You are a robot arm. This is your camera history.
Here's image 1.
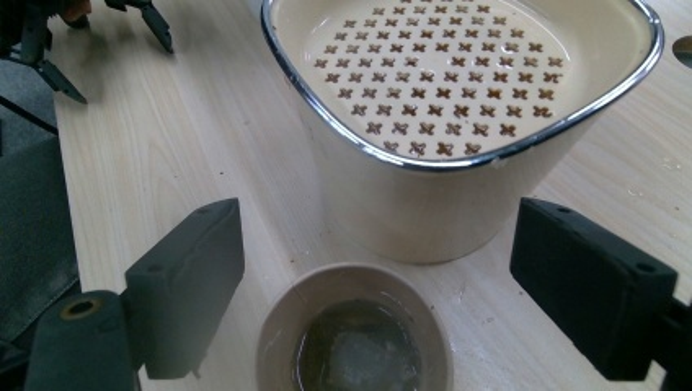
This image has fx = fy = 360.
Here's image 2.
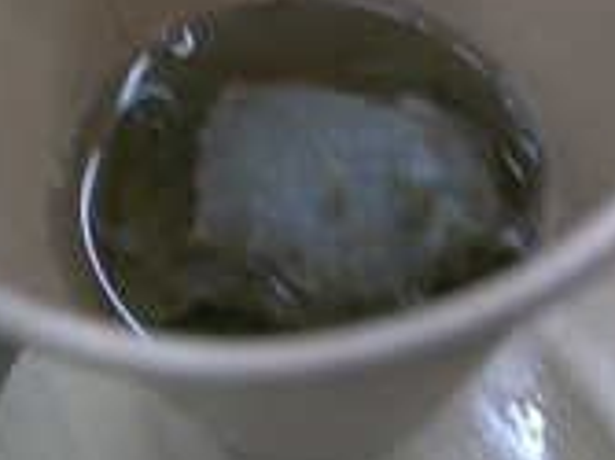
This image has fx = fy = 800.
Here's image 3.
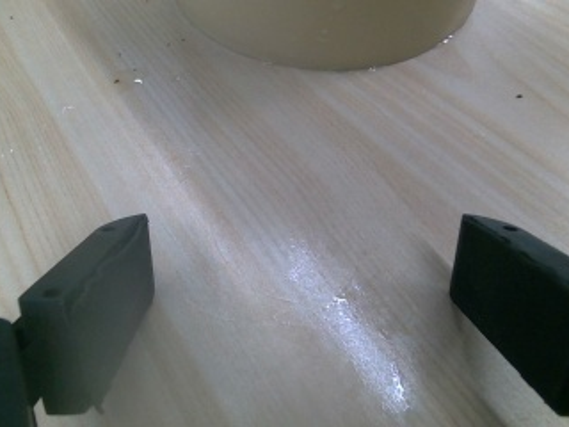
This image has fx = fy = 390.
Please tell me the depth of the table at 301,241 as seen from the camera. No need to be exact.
It's about 110mm away.
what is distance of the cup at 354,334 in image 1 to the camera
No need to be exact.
171mm from the camera.
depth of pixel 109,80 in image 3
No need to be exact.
It's about 139mm away.
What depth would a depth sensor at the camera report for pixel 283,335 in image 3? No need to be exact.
It's about 97mm away.
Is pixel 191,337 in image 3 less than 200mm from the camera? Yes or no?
Yes
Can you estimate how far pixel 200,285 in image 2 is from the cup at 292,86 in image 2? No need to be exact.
Looks like 34mm.
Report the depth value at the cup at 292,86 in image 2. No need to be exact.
103mm or so.
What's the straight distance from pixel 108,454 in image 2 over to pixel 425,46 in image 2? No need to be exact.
Roughly 79mm in a straight line.
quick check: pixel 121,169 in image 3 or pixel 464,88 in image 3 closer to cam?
Pixel 121,169 in image 3.
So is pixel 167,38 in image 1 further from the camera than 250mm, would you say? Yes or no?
Yes
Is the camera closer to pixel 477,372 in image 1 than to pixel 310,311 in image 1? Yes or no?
No
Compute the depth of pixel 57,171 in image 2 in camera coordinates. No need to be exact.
Pixel 57,171 in image 2 sits about 83mm away.
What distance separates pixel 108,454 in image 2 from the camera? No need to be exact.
Estimated at 127mm.
